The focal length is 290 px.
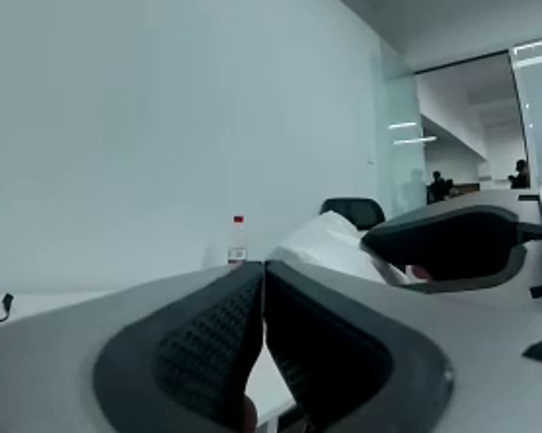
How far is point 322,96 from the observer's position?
1.48m

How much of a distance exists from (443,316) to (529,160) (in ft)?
8.90

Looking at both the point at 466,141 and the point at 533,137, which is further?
the point at 466,141

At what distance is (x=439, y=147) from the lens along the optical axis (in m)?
3.81

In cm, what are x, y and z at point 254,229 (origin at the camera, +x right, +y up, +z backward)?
(-6.6, -5.2, -121.4)

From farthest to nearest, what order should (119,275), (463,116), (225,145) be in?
(463,116)
(225,145)
(119,275)

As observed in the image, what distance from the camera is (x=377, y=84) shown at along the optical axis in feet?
6.46

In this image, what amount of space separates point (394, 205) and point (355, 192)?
1.939 feet

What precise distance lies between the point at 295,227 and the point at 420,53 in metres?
2.16

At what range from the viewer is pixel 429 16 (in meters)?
2.12

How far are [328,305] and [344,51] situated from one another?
193.2 cm

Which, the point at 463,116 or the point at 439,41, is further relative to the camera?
the point at 463,116

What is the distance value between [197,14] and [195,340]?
1.16 m

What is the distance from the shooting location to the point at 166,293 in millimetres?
89

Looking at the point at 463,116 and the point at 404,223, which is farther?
the point at 463,116

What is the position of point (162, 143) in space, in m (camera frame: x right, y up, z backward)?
(-0.349, 0.222, -0.891)

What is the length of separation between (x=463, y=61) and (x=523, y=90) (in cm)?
57.7

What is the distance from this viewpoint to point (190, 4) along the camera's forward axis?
0.87 m

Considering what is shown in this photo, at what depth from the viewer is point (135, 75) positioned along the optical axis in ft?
2.59

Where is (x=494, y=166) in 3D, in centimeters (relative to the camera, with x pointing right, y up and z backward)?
(297.1, 47.5, -340.7)

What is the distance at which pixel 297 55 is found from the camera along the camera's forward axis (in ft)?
4.33

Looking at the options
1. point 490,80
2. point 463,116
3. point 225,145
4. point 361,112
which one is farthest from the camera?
point 463,116

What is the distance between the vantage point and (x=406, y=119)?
2.30 m
